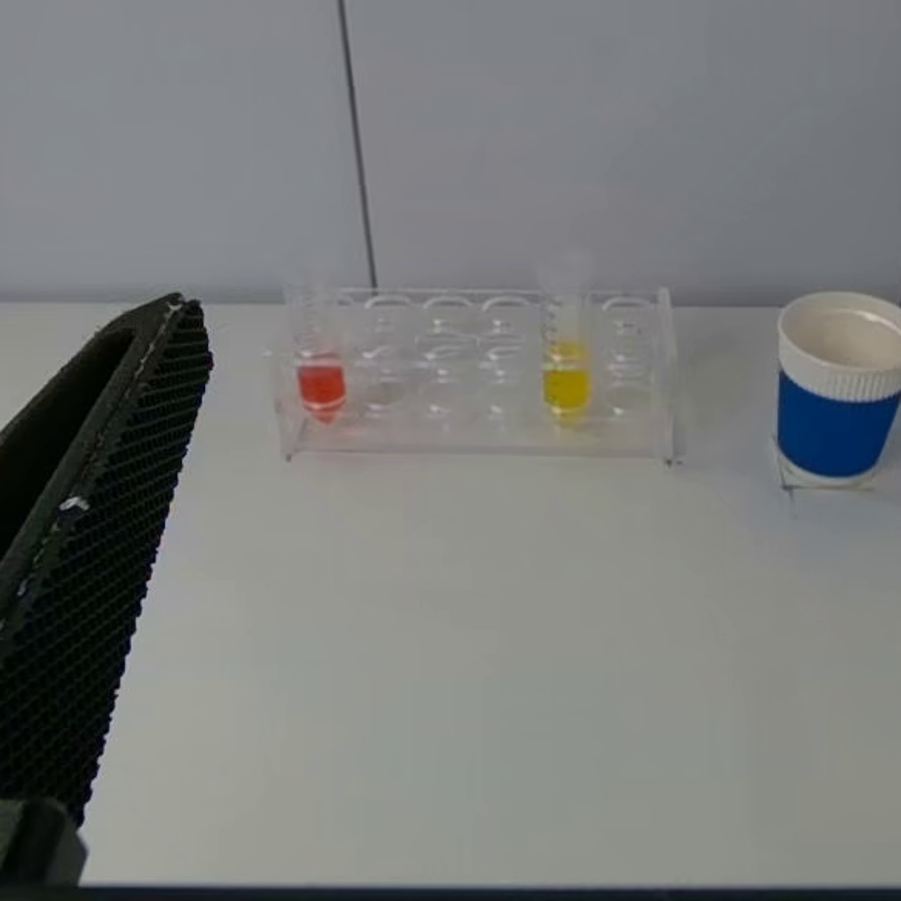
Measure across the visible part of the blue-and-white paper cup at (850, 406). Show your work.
True span: about 10.8 cm
Edge pixels: (849, 485), (852, 294)
Span in pixels = sqrt((852 - 849)^2 + (485 - 294)^2) = 191 px
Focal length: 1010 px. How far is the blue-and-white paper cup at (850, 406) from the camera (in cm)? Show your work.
Depth = focal length * true span / span in pixels = 1010 * 10.8 / 191 = 57.1 cm
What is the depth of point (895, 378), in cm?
52.2
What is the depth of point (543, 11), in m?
0.64
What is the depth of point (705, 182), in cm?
70.0
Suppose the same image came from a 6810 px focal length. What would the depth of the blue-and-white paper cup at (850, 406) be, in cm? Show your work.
Depth = focal length * true span / span in pixels = 6810 * 10.8 / 191 = 385.1 cm
